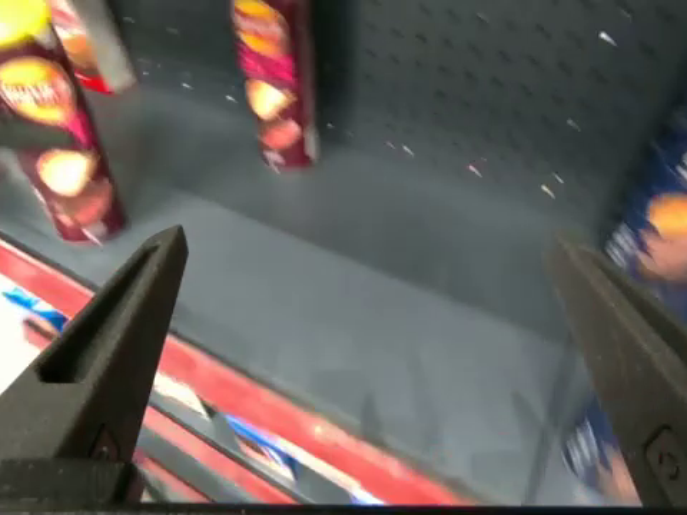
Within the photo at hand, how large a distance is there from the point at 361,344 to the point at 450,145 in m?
0.230

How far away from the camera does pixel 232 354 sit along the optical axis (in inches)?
14.69

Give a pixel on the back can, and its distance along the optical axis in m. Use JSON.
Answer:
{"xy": [274, 79], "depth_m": 0.443}

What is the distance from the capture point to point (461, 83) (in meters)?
0.437

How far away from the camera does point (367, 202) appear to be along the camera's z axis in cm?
48.0

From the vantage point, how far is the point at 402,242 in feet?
1.442

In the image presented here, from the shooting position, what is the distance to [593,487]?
291mm

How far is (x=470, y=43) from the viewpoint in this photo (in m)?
0.413

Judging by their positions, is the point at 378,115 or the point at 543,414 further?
the point at 378,115

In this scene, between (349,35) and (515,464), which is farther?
(349,35)

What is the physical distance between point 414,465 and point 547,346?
5.47 inches

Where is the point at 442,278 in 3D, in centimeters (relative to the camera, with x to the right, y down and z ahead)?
(8.6, 1.8, 40.7)

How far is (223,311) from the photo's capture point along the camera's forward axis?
15.81 inches

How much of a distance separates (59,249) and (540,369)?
45.0 cm

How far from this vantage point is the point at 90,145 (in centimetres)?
39.4

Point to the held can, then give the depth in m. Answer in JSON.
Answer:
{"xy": [37, 116], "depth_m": 0.351}

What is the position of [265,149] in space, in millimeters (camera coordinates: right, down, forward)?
(-87, -121, 518)

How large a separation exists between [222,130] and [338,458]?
15.93 inches

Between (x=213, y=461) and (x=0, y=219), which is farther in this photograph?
(x=213, y=461)
